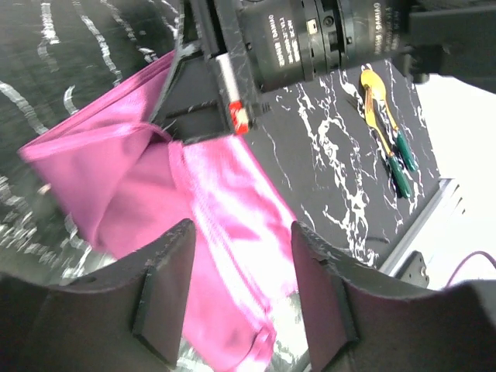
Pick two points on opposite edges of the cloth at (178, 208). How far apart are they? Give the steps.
Real span ≈ 26.7 cm
Endpoints: (95, 101), (275, 332)
Apparent span = √((275 − 95)² + (332 − 101)²) = 293 px
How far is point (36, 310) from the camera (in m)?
0.04
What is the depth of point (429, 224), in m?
0.53
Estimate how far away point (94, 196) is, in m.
0.21
